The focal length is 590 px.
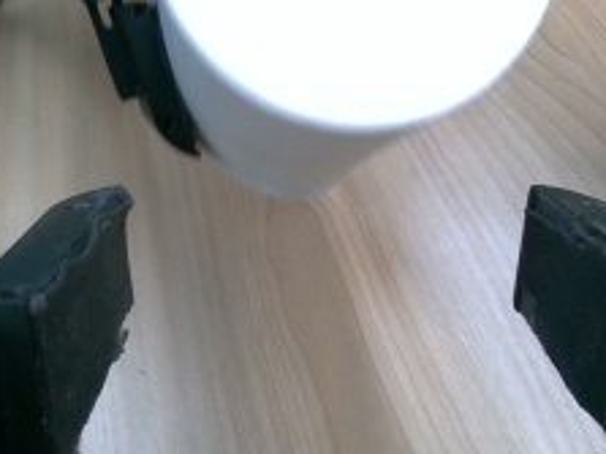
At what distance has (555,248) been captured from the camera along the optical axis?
9.3 cm

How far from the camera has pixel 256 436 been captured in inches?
7.13

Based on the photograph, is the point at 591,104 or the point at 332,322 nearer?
the point at 332,322

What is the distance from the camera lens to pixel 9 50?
0.303 m

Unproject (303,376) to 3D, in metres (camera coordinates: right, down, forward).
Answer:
(0.000, 0.047, 0.189)

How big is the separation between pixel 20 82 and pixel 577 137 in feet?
0.838

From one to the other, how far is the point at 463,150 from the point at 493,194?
22 mm

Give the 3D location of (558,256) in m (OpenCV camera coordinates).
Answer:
(0.039, 0.004, 0.092)

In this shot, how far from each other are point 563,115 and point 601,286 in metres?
0.163

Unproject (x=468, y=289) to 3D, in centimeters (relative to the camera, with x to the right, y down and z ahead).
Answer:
(5.4, 2.0, 19.5)

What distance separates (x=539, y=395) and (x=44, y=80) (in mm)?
256

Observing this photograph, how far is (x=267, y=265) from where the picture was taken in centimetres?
21.1

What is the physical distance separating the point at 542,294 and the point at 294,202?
13.3 centimetres

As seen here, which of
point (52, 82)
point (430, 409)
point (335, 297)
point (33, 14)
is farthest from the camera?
point (33, 14)

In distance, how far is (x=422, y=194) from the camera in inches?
8.53

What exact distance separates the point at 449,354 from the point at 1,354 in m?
0.145

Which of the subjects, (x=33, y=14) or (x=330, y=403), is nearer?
(x=330, y=403)

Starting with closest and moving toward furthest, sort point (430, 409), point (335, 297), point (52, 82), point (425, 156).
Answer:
1. point (430, 409)
2. point (335, 297)
3. point (425, 156)
4. point (52, 82)

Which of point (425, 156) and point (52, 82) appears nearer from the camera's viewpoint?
point (425, 156)

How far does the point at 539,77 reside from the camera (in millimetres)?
236

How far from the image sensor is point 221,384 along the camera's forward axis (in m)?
0.191

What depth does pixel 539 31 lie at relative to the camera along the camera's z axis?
0.250m

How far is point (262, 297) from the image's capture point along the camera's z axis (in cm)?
20.5
